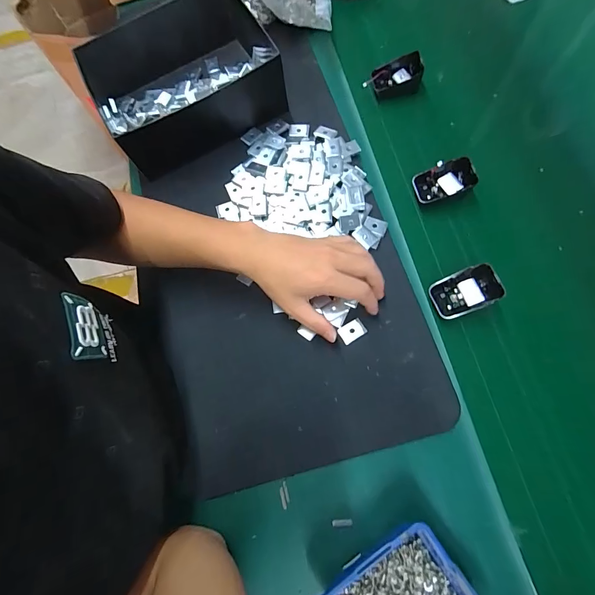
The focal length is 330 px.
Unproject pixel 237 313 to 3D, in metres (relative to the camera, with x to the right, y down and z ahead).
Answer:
(-0.072, 0.019, 0.397)

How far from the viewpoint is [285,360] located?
38.1 centimetres

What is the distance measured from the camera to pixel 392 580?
29.2 cm

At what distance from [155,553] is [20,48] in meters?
2.583

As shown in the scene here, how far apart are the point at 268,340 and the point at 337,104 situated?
362mm

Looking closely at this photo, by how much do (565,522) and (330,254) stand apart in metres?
0.355

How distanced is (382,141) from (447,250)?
0.644ft

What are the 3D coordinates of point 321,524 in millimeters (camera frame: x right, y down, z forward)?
(24, 227, 333)

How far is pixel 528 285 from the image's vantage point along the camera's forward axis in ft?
1.360

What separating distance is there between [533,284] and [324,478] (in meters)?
0.341

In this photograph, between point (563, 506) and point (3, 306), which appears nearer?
point (3, 306)

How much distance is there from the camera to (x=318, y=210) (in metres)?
0.419

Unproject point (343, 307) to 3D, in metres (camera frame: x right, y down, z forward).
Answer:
(0.053, 0.011, 0.384)

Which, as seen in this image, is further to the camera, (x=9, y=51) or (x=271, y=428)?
(x=9, y=51)

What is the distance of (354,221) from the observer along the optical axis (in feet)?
1.356

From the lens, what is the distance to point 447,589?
0.948 feet

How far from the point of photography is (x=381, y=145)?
1.648 ft

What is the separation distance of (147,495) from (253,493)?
4.37 inches

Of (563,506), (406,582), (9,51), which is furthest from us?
(9,51)

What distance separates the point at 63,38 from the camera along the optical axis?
0.912 m

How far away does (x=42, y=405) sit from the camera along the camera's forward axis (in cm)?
19.5

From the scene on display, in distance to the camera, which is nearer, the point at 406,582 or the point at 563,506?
the point at 406,582

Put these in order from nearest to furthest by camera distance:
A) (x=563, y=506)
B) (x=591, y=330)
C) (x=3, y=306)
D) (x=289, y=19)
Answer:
(x=3, y=306)
(x=563, y=506)
(x=591, y=330)
(x=289, y=19)
